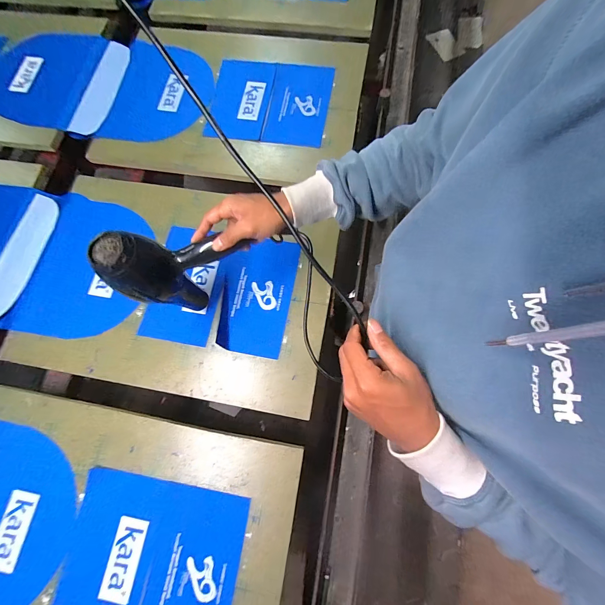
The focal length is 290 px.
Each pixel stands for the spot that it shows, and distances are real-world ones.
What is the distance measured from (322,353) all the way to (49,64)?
104.5 centimetres

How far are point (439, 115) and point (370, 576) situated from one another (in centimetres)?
150.6

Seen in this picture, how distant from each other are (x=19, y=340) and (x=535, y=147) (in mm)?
849

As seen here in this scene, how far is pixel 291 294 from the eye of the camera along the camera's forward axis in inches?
23.21

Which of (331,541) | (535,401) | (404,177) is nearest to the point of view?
(535,401)

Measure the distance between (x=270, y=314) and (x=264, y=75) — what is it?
597mm

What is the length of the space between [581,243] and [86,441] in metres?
0.73

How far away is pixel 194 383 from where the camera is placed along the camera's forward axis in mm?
554

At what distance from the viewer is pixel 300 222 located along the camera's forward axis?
0.39 metres

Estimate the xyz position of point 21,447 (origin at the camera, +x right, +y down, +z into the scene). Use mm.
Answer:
(-523, 269, 531)

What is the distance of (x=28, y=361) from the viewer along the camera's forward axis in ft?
1.89

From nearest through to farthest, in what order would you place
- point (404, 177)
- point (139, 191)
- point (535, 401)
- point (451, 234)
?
point (535, 401) → point (451, 234) → point (404, 177) → point (139, 191)

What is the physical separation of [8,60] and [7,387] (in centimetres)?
83.1

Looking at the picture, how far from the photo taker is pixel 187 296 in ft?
1.69

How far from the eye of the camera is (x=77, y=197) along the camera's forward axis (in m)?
0.67

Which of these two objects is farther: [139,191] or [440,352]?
[139,191]

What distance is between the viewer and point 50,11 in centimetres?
76.4

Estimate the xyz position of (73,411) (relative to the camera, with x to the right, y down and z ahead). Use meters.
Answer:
(-0.437, 0.209, 0.544)

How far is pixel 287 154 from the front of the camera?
2.210 ft

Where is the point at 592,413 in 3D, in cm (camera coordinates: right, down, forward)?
(16.5, 6.3, 16.2)

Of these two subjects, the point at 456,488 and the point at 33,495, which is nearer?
the point at 456,488

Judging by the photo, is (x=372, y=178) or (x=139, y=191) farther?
(x=139, y=191)

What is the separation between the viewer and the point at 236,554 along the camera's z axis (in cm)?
49.5
